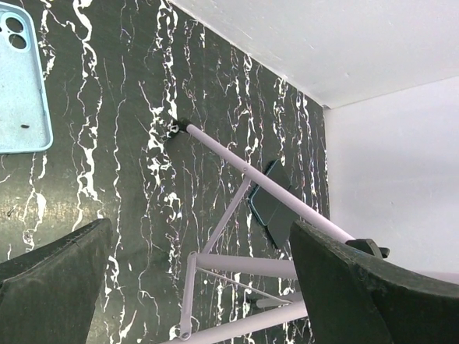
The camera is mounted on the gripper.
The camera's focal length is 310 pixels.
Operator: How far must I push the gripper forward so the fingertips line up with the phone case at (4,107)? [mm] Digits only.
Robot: 173
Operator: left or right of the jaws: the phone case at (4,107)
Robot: left
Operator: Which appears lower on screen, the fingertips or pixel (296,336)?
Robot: pixel (296,336)
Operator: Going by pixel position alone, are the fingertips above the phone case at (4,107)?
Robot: no
